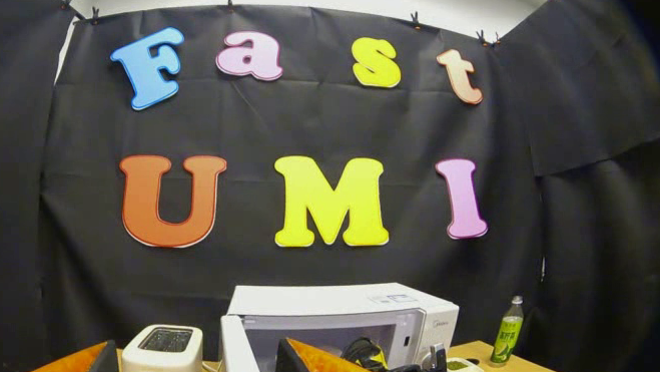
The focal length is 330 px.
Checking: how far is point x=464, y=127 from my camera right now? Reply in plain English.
Point x=464, y=127 sits about 1.058 m away.
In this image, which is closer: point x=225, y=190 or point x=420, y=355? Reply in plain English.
Point x=420, y=355 is the nearer one.
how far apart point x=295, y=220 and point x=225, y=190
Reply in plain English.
Looks like 0.207 m.
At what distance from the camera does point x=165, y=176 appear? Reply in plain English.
Estimated at 0.762 m.
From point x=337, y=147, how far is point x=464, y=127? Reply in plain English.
My estimate is 0.500 m.
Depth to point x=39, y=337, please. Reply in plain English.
It's about 0.481 m away.
